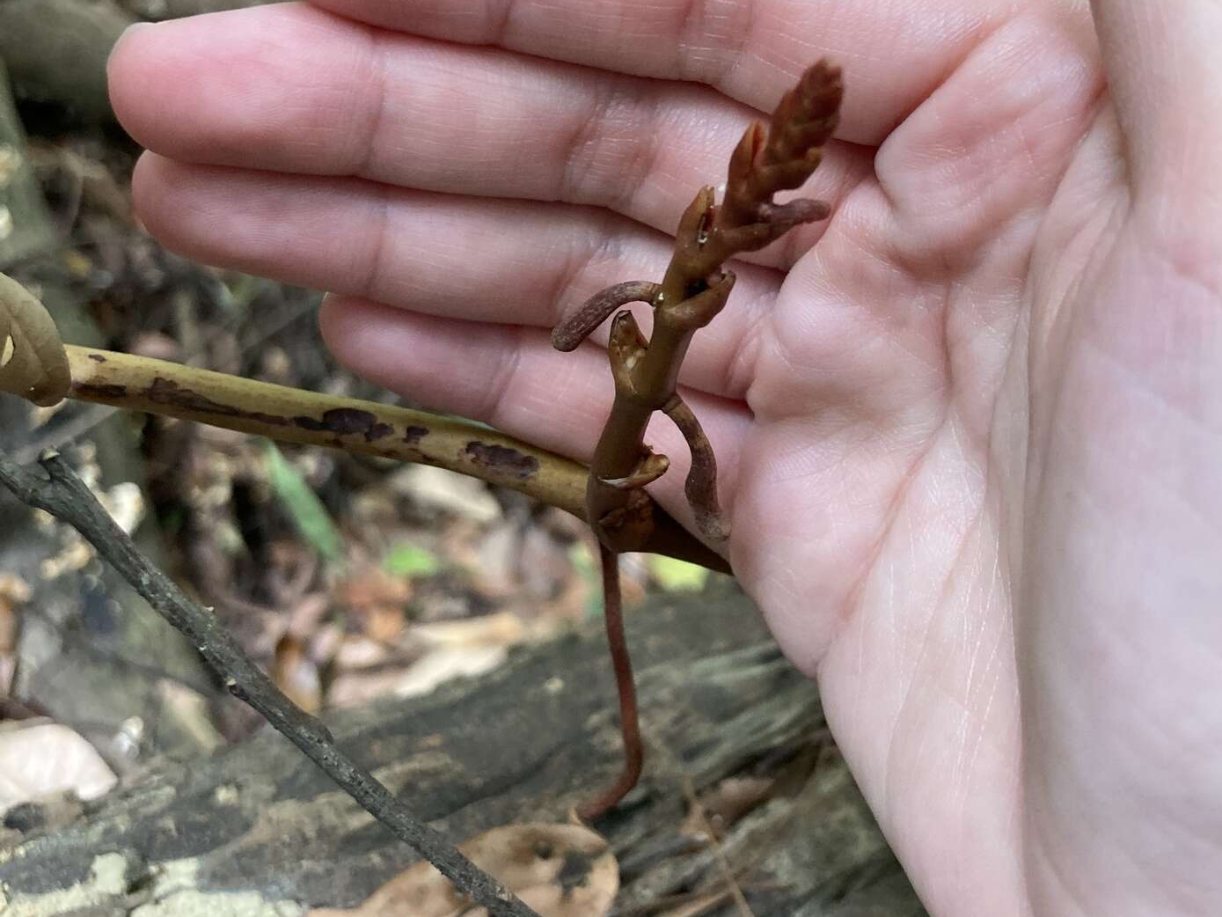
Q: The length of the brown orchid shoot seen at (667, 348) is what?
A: It comes to about 3.1 inches.
